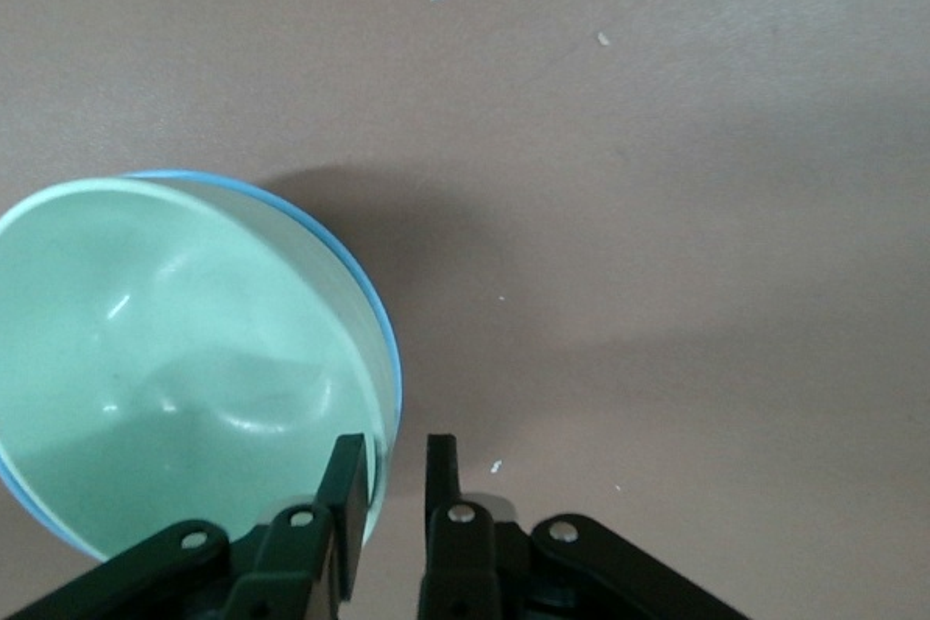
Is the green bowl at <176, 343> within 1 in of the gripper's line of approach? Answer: no
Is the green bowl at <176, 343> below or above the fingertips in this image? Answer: Above.
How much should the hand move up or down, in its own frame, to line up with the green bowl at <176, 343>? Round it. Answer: Up by 2 cm.
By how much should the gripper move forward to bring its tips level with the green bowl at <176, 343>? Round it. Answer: 5 cm.
